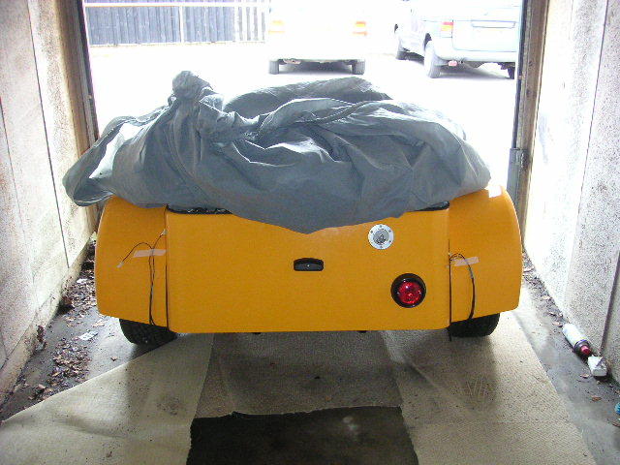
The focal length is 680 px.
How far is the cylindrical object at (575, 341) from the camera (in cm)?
291.3
